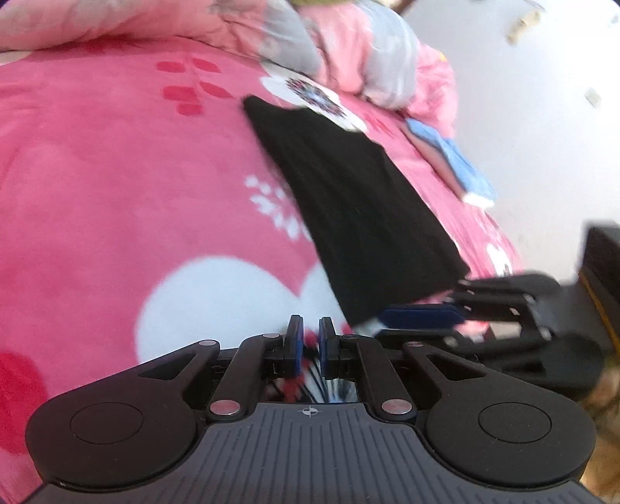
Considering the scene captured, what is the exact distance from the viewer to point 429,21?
1.36 m

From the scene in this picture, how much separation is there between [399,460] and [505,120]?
1.73 metres

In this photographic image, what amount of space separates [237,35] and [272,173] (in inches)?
13.18

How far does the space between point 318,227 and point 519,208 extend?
147.8 centimetres

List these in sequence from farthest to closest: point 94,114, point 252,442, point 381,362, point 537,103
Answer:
point 537,103 → point 94,114 → point 381,362 → point 252,442

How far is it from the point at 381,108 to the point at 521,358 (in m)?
0.82

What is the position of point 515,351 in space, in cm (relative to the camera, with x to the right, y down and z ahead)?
(11.0, 5.1, 12.3)

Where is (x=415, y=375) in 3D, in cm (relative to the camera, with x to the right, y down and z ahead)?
(3.2, 3.7, 8.1)

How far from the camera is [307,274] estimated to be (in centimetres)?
20.2

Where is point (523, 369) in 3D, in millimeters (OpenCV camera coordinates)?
(108, 57, 111)

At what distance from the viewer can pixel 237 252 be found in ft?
0.59

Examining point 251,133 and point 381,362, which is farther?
point 251,133

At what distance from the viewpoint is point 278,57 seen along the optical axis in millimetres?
442

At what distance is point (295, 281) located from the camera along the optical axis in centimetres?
19.2

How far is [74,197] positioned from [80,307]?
0.240ft

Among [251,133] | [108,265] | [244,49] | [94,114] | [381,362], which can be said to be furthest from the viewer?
[244,49]

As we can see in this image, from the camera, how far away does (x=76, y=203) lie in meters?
0.13

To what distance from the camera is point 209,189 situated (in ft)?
0.66

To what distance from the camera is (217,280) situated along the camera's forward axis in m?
0.16

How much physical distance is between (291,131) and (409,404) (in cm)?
31.6

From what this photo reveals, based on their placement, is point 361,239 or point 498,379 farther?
point 361,239

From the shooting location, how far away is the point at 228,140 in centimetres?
25.3

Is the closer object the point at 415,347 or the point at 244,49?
the point at 415,347
